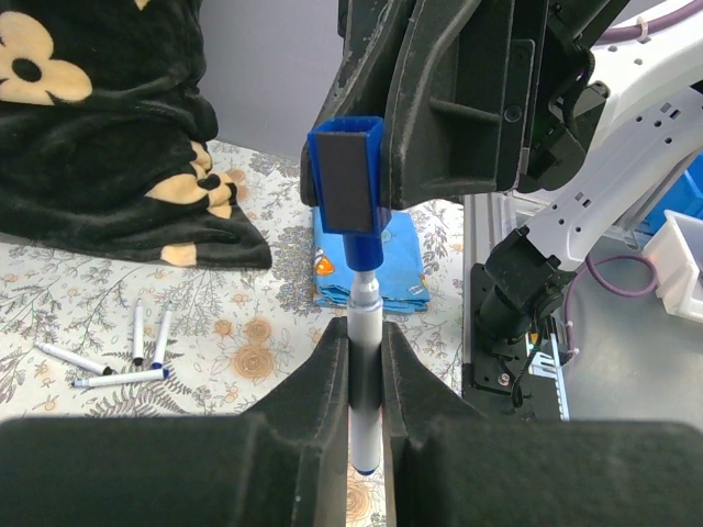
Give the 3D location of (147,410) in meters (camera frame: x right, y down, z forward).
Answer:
(-0.195, 0.141, 0.460)

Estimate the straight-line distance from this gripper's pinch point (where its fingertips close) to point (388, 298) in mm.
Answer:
440

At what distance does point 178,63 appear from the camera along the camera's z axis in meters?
0.588

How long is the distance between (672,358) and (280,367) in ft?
1.751

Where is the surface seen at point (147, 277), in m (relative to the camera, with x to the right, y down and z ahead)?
(-0.238, 0.016, 0.565)

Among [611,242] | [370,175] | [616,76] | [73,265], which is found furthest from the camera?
[611,242]

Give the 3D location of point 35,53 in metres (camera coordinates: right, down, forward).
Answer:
(-0.317, -0.212, 0.490)

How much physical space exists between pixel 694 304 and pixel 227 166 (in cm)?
71.0

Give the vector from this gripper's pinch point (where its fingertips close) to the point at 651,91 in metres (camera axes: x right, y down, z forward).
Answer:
(0.201, -0.139, 0.164)

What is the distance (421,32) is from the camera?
117 millimetres

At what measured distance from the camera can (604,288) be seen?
26.03 inches

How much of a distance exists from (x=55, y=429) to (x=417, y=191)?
0.092 meters

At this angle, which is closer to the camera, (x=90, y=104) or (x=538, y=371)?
(x=90, y=104)

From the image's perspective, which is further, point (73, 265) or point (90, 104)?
point (73, 265)

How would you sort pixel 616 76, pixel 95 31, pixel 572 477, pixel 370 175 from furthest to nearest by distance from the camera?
pixel 95 31, pixel 616 76, pixel 370 175, pixel 572 477

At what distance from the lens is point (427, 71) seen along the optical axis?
11.0 cm

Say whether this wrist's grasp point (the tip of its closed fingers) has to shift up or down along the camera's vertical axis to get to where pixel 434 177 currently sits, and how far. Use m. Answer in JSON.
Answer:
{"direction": "up", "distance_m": 0.044}

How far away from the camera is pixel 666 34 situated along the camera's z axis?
1.006ft

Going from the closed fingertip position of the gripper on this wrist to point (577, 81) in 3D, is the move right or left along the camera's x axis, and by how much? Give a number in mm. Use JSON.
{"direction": "right", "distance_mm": 124}

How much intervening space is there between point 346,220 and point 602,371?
0.601m

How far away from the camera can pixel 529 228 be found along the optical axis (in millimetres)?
490

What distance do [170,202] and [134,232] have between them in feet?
0.182

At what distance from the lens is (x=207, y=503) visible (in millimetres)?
30

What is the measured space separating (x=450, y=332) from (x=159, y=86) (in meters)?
0.457

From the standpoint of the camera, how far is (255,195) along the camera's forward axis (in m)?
0.694

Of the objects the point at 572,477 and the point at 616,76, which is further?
the point at 616,76

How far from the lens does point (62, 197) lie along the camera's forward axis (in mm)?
557
